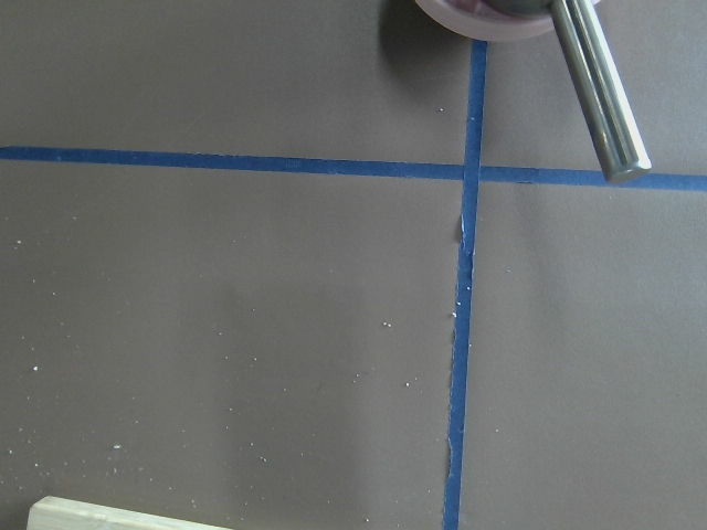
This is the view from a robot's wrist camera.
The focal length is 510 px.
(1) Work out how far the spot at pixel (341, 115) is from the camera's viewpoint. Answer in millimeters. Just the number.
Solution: 347
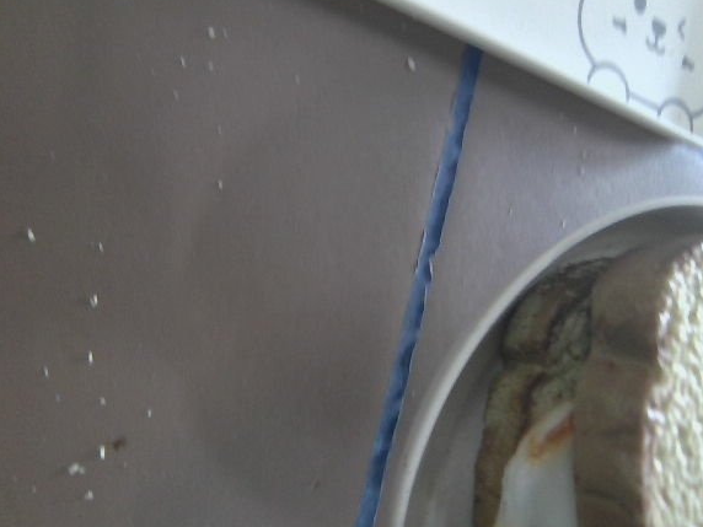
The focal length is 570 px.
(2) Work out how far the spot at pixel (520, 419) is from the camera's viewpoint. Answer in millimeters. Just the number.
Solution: 154
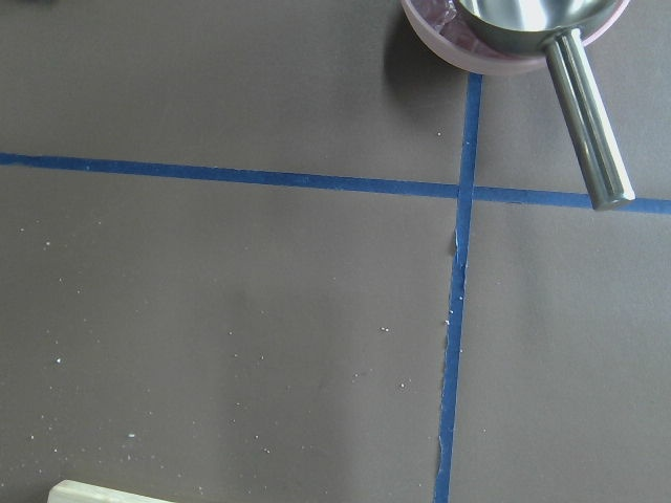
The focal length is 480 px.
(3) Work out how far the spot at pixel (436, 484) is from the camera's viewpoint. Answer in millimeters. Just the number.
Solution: 346
